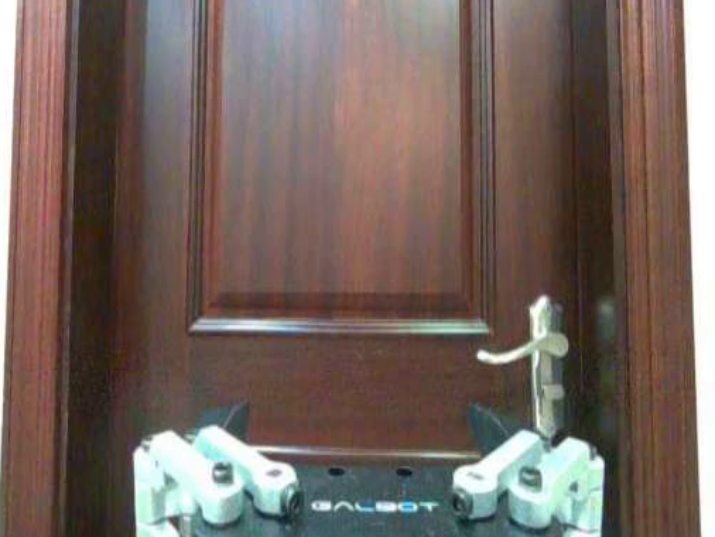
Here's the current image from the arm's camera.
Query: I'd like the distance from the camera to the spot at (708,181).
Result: Seen from the camera, the spot at (708,181) lies at a depth of 54.1 cm.
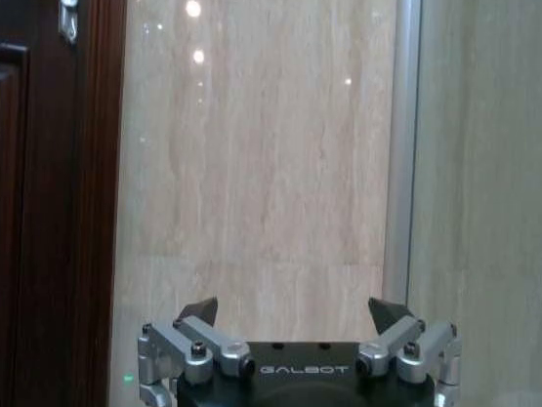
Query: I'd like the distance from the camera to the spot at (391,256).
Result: Seen from the camera, the spot at (391,256) lies at a depth of 59.8 cm.
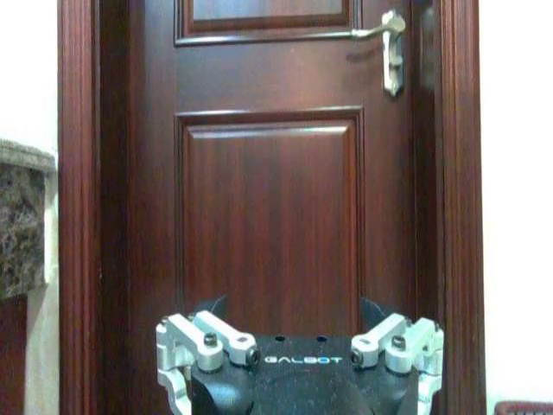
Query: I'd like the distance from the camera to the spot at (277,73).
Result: Seen from the camera, the spot at (277,73) lies at a depth of 65.0 cm.
